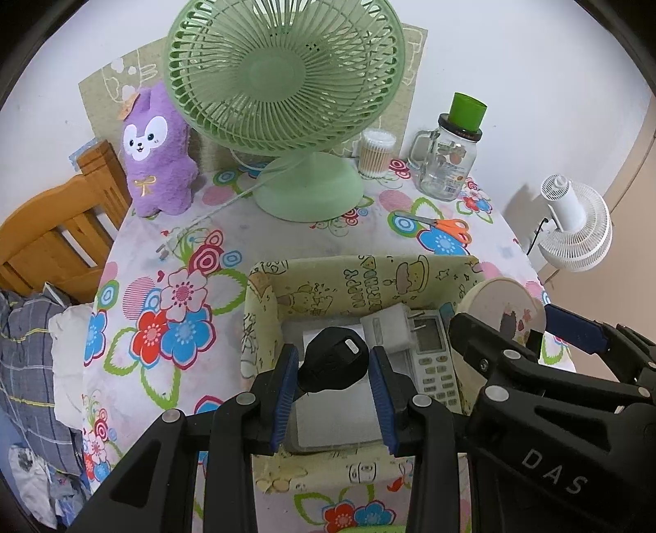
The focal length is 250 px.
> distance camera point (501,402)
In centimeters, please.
5.0 cm or so.
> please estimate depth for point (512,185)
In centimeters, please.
Depth: 56.4 cm.
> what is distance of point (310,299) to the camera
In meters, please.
It's about 0.219 m away.
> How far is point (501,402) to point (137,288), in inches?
15.1 in
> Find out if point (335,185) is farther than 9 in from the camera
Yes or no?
Yes
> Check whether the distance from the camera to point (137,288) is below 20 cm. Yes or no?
No
